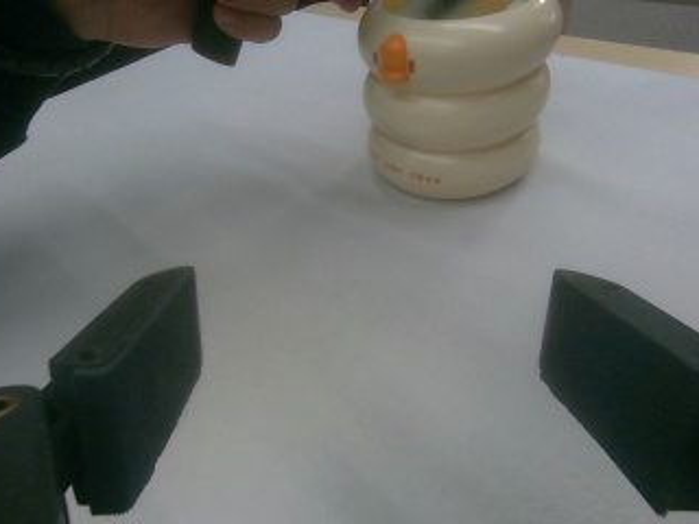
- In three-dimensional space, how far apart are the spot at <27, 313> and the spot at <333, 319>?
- 17.1 cm
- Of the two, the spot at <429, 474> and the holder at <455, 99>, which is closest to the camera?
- the spot at <429, 474>
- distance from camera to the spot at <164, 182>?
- 33.1 cm
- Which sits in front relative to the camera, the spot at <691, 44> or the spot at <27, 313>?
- the spot at <27, 313>
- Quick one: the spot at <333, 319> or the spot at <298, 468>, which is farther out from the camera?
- the spot at <333, 319>
